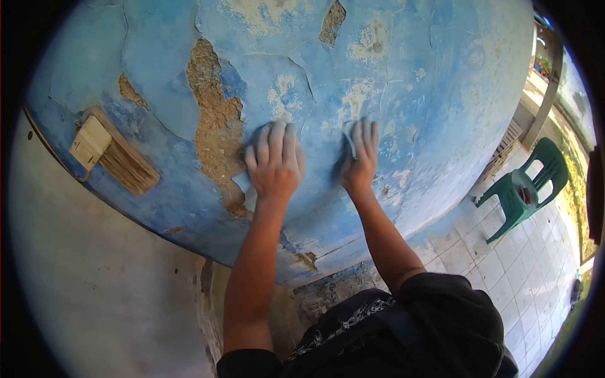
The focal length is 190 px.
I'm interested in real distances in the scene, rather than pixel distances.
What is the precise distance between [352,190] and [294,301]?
1254 mm

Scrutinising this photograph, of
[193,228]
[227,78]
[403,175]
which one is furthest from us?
[403,175]

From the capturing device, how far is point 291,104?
0.280 m

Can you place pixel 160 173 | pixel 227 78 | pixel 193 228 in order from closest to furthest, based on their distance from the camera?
pixel 227 78, pixel 160 173, pixel 193 228

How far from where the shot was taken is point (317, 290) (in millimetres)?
1405

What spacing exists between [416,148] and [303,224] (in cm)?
41.5

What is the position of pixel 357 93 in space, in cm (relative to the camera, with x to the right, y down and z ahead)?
(8.9, -17.6, 29.6)

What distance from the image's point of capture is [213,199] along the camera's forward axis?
38.0 centimetres

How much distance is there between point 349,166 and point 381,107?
0.140 m

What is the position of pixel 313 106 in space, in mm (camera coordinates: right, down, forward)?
(12, -145, 294)

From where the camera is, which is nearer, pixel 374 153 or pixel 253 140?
pixel 253 140

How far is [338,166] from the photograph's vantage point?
0.435 meters

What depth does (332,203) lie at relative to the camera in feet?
1.833

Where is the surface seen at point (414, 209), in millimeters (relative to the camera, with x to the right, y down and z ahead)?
(551, 72, 874)

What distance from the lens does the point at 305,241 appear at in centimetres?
70.7

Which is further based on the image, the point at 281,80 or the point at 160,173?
the point at 160,173

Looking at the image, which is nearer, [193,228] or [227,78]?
[227,78]

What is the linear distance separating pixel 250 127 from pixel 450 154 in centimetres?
71.5

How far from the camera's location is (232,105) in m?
0.250

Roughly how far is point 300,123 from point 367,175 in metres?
0.174

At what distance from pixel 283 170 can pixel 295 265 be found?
0.710 metres

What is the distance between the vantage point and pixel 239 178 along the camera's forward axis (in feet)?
1.179

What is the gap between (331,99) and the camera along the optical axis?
29.4 cm
